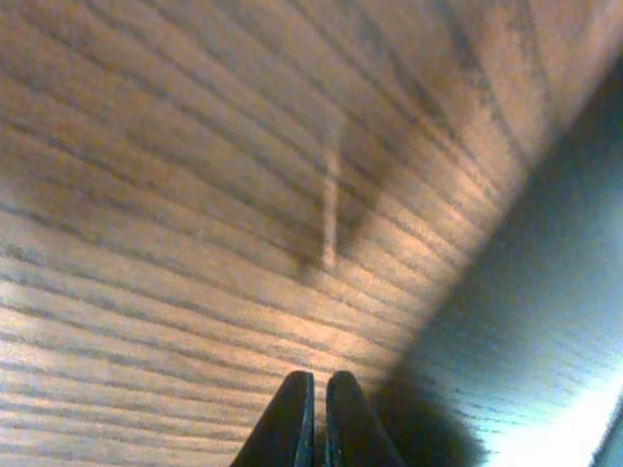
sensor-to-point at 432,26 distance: 0.090 m
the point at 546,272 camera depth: 0.170 m
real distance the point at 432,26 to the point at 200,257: 0.061 m
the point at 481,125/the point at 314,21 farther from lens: The point at 481,125
